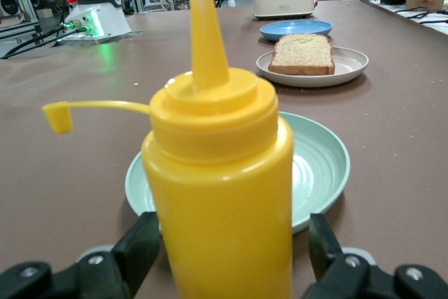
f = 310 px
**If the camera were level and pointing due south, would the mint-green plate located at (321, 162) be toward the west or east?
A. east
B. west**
B

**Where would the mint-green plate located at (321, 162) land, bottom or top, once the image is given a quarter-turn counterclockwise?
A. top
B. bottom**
A

